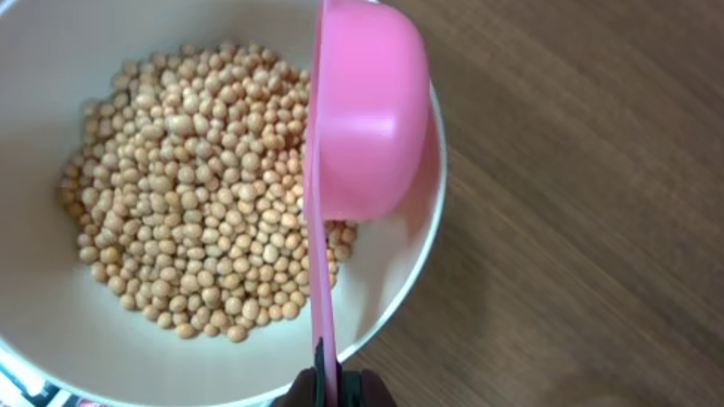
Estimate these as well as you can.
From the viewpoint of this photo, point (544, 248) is 10.8 in away.
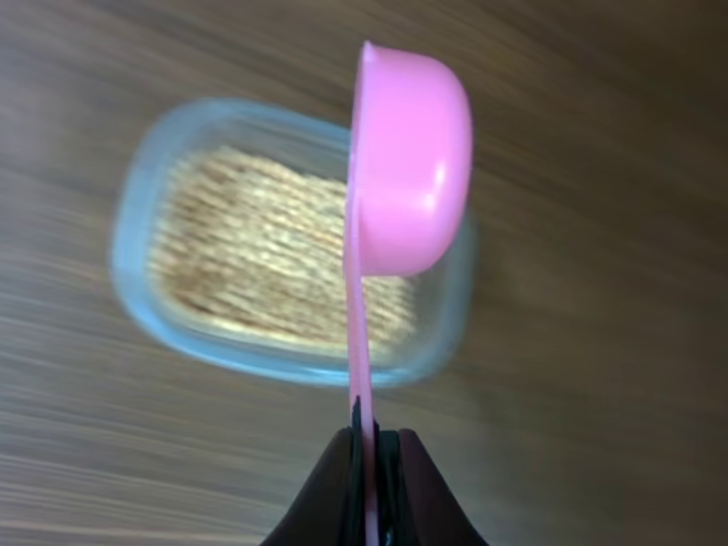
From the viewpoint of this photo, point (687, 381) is 16.3 in away.
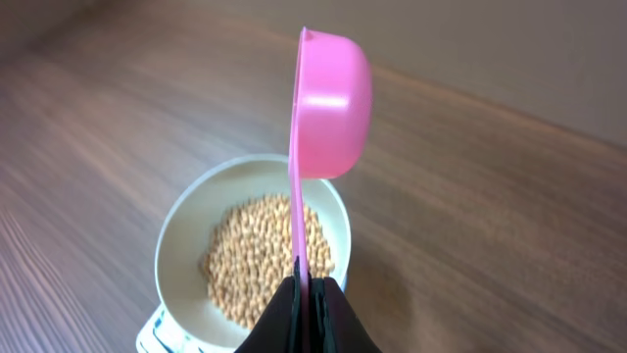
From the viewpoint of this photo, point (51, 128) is 21.3 in away.
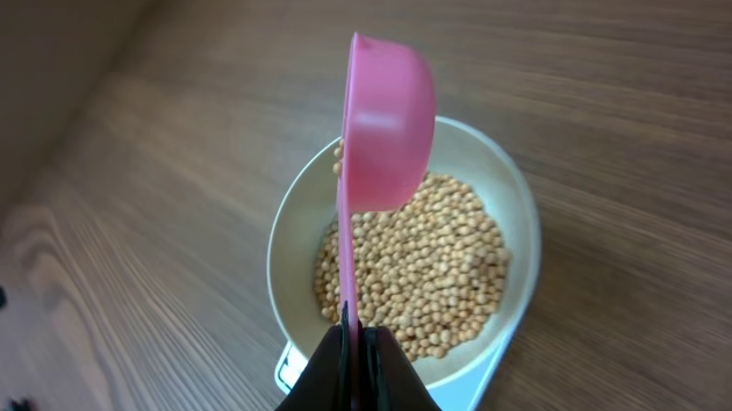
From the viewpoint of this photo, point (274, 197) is 16.2 in away.
